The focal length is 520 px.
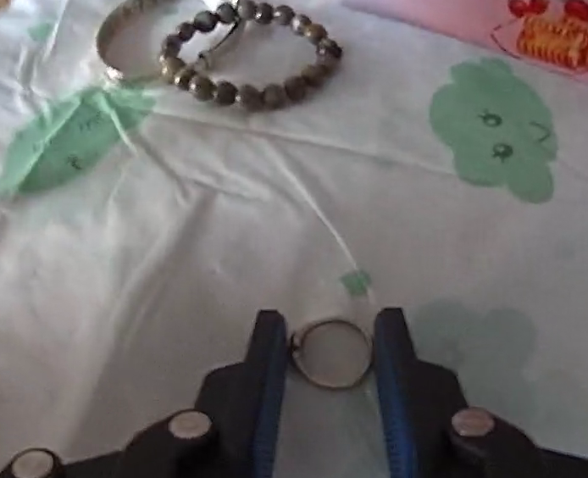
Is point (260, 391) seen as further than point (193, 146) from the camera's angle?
No

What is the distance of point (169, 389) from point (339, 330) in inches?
1.79

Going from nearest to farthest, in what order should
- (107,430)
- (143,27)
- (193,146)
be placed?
(107,430) → (193,146) → (143,27)

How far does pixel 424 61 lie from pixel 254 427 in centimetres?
14.9

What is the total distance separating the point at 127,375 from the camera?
12.7cm

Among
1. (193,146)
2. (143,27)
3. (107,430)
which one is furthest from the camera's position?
(143,27)

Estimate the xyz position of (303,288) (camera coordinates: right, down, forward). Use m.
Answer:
(0.003, 0.013, 0.137)

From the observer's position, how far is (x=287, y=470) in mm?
112

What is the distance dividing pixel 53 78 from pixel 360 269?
0.491 ft

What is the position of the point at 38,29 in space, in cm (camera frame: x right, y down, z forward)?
(-12.3, -9.6, 21.0)

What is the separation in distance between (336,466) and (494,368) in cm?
4.5

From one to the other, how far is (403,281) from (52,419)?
101 mm

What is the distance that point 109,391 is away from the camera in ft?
0.41

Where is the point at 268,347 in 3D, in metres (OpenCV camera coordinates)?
(-0.005, 0.022, 0.105)

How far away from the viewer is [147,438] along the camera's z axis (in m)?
0.08

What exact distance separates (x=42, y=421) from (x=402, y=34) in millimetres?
184

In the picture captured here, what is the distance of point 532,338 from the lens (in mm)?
123

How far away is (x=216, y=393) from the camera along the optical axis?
9.3cm

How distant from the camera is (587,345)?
0.12 meters

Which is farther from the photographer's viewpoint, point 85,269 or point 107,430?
point 85,269

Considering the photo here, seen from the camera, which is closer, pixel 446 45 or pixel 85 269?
pixel 85 269

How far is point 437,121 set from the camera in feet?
0.54

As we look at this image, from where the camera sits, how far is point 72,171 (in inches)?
6.52
